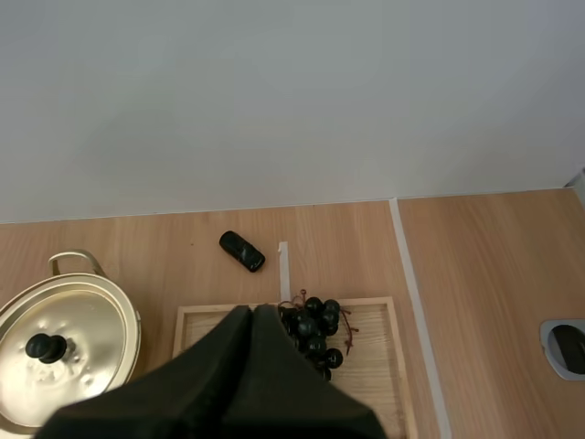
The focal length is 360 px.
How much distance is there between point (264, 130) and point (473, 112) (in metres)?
0.228

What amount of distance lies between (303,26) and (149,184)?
291 mm

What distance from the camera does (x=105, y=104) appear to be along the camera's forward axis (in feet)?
1.124

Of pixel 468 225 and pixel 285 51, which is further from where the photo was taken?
pixel 468 225

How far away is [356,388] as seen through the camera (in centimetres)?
40.0

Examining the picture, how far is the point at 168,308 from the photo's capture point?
0.462 m

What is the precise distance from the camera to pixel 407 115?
0.381 meters

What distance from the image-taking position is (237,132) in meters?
0.389

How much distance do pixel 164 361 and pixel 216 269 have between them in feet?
0.427

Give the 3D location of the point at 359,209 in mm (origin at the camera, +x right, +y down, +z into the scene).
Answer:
(94, -18, 523)

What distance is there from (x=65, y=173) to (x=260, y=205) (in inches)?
9.97

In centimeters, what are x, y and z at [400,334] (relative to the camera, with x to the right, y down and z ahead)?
(12.9, 13.7, 43.5)

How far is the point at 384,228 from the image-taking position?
1.662ft

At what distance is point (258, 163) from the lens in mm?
440

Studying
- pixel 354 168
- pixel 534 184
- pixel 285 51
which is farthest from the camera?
pixel 534 184

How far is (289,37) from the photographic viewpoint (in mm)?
291

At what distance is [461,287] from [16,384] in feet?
1.677

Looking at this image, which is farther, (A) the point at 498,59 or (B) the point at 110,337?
(B) the point at 110,337

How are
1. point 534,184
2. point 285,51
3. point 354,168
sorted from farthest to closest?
point 534,184 → point 354,168 → point 285,51

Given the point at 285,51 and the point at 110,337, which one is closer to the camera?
the point at 285,51

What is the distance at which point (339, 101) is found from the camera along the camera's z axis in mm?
358

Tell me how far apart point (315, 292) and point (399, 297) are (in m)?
0.108

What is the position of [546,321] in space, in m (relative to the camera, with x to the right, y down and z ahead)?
(0.309, 0.122, 0.433)
